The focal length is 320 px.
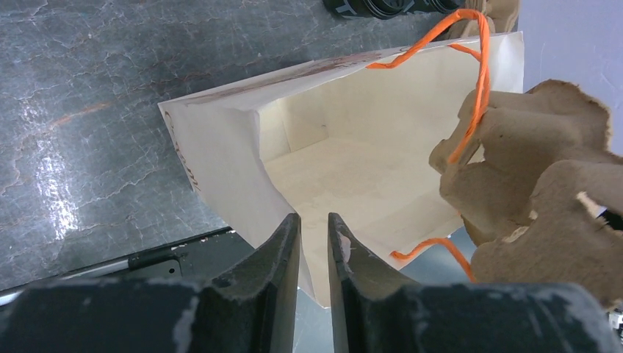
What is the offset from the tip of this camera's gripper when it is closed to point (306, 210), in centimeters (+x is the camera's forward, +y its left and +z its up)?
(12.3, 0.6, -1.0)

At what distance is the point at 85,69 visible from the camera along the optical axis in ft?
1.00

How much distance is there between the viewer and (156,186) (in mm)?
362

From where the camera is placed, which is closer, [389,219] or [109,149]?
[389,219]

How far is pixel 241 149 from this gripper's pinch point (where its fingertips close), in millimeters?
59

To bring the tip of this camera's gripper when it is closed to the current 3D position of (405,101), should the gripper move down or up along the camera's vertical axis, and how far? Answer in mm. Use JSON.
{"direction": "up", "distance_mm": 99}

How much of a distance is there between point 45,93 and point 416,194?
34.8 cm

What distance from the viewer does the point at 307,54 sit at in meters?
0.43

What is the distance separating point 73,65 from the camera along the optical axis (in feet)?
0.98

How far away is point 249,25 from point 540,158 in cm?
34.7

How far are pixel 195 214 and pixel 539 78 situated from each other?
788mm

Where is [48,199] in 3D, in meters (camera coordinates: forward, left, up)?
(0.309, 0.264, -0.022)

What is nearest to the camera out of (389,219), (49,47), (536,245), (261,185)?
(536,245)

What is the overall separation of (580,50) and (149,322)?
2.902ft

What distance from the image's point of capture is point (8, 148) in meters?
0.29

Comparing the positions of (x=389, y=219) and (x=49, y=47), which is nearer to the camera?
(x=389, y=219)

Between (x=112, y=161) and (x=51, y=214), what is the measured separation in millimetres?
74

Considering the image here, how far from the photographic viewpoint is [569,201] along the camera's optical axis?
10.3cm

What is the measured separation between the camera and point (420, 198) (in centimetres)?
25.1

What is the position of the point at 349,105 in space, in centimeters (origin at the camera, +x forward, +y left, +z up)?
(40.8, -4.2, 9.2)

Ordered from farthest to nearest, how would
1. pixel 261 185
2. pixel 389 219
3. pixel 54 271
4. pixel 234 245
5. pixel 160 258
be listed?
pixel 234 245
pixel 160 258
pixel 54 271
pixel 389 219
pixel 261 185

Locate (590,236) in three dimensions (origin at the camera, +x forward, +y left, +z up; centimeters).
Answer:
(9.5, -8.3, -1.8)

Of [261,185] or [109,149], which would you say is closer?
[261,185]

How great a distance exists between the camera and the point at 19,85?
11.12 inches

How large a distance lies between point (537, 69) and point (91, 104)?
855 mm

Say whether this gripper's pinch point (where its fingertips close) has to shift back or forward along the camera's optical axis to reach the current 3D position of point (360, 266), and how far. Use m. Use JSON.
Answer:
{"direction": "back", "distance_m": 0.066}

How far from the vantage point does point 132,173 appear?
1.133ft
